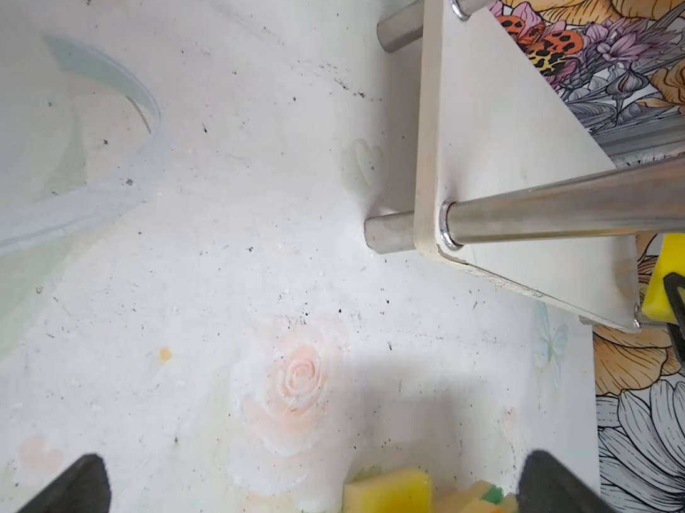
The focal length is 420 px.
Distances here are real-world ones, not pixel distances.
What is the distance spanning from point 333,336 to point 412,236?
0.266ft

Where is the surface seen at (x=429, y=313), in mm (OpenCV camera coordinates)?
(72, 44, 362)

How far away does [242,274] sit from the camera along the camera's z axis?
23.3cm

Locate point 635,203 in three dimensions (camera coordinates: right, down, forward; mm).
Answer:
(131, -23, 197)

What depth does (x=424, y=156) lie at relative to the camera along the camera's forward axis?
27.1 cm

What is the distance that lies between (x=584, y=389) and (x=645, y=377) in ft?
0.456

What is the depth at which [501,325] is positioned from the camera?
1.488 feet

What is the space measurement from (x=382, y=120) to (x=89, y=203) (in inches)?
8.85

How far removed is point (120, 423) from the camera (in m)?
0.183

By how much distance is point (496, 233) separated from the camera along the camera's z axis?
244 mm

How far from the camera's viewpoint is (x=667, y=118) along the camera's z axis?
67.6 cm

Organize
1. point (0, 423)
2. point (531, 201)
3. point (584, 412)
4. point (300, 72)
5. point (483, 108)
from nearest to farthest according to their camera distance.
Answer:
point (0, 423), point (531, 201), point (300, 72), point (483, 108), point (584, 412)

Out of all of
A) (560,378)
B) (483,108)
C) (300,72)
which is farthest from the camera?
(560,378)

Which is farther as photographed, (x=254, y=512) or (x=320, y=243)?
(x=320, y=243)

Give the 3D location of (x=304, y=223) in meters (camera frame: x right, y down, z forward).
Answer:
(-0.025, -0.020, 0.269)

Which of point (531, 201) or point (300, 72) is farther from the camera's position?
point (300, 72)

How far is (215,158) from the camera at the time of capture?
0.742ft

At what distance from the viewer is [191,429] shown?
0.206 meters

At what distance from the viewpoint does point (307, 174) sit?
27.4cm

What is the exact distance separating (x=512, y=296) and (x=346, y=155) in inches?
10.89

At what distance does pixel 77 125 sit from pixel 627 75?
658 mm

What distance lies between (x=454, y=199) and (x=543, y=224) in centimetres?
6.3

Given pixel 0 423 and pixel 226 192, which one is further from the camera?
pixel 226 192
